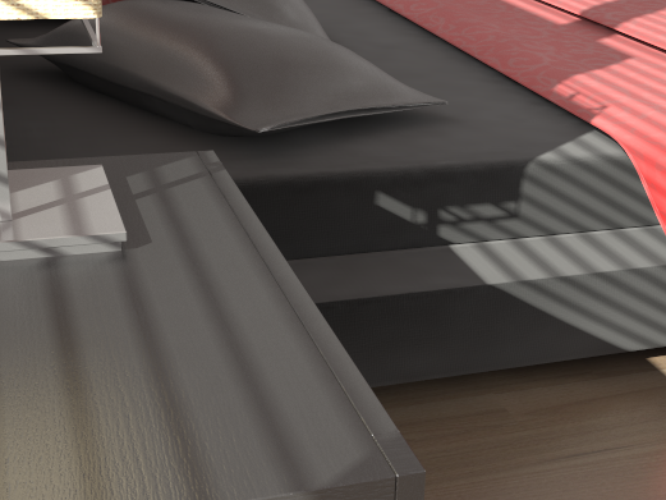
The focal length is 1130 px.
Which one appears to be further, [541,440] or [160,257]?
[541,440]

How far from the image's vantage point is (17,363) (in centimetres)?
85

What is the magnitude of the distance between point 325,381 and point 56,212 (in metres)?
0.38

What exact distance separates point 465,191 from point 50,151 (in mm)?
611

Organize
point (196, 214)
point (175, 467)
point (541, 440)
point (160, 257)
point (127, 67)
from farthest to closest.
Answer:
1. point (127, 67)
2. point (541, 440)
3. point (196, 214)
4. point (160, 257)
5. point (175, 467)

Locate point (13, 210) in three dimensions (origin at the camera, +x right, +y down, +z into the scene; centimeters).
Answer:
(-29, -4, 109)

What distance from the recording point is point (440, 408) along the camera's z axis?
163cm

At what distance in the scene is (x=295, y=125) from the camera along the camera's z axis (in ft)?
5.53

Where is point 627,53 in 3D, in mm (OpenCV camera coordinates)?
(621, -417, 2349)

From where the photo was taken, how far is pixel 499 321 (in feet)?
5.23

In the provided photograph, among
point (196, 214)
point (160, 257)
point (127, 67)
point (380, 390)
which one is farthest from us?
point (127, 67)

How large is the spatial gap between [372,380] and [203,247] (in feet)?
1.89

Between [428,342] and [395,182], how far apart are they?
25cm

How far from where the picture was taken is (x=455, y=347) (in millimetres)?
1590

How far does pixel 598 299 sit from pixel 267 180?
0.51m

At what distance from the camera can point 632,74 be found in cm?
216

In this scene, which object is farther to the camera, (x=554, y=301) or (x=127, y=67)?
(x=127, y=67)

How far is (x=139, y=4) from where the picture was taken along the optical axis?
199 centimetres

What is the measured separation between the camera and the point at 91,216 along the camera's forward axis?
1.07m

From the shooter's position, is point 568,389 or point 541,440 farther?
point 568,389

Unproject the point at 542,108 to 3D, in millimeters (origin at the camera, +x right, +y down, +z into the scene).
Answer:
(376, -255, 2010)

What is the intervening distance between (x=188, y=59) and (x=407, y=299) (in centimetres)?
54

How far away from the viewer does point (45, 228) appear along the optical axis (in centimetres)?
104
